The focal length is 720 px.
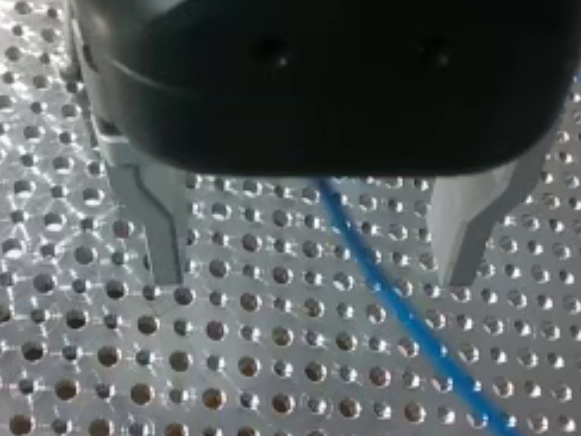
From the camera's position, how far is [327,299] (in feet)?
1.05

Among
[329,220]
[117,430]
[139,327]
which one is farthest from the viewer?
[329,220]

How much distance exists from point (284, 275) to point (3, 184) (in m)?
0.13

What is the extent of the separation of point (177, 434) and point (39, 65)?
0.594ft

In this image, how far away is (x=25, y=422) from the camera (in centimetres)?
26.5

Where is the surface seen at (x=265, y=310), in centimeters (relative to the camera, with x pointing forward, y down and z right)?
(30.9, 4.0, -1.1)

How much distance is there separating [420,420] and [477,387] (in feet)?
0.09

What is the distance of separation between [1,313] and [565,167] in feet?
0.94

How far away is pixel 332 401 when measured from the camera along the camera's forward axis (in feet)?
0.98

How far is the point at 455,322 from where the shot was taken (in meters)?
0.33

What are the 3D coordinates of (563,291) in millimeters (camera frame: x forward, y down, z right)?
(353, 35, 130)

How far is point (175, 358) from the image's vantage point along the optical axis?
29.2 centimetres

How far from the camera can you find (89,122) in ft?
1.08

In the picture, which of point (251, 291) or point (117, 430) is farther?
point (251, 291)

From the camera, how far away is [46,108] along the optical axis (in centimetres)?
32.6

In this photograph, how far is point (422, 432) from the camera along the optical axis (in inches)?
11.90

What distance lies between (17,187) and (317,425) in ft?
0.53

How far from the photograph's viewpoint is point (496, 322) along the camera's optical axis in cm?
33.8

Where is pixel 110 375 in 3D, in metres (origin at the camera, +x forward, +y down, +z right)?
(0.280, 0.062, -0.070)

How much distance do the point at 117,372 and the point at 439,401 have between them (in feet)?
0.44

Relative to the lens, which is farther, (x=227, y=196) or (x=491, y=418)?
(x=227, y=196)

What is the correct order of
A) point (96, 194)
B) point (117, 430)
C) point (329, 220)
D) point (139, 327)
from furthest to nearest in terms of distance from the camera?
1. point (329, 220)
2. point (96, 194)
3. point (139, 327)
4. point (117, 430)

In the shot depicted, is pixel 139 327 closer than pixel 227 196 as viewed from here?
Yes
